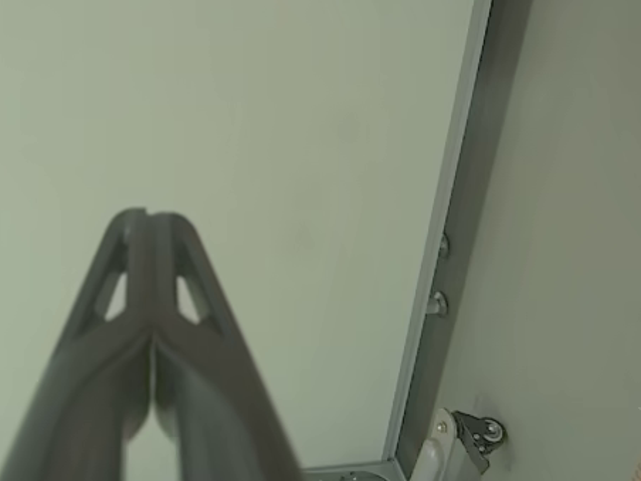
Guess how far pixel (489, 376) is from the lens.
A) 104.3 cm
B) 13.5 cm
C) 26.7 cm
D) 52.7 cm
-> A) 104.3 cm
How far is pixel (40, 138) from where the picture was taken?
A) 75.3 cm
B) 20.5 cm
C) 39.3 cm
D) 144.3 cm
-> A) 75.3 cm
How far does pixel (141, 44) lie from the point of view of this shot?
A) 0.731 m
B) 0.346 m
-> A) 0.731 m
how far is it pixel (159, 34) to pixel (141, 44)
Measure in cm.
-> 2.3 cm.
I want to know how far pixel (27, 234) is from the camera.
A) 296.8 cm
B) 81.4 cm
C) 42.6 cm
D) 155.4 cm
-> B) 81.4 cm
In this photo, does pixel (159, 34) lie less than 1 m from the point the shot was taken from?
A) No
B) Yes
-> B) Yes
